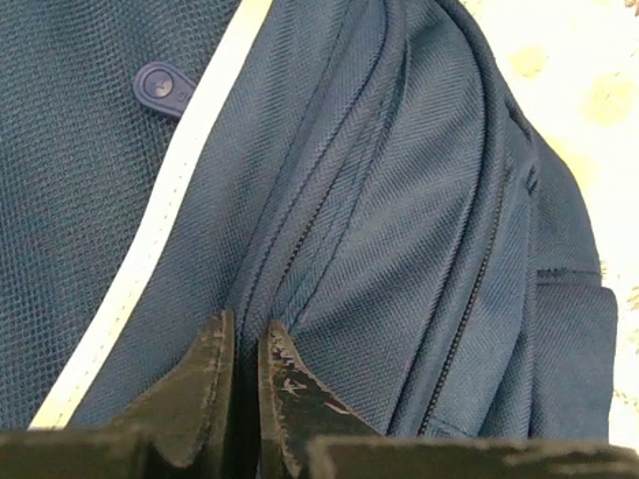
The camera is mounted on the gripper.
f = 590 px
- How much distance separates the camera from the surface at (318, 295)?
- Roughly 5.7 inches
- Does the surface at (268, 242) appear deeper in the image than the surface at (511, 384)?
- No
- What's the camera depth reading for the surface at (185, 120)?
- Roughly 6.0 inches
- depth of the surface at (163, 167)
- Roughly 6.0 inches
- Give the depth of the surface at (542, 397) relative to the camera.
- Roughly 7.1 inches
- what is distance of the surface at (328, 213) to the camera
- Roughly 5.8 inches
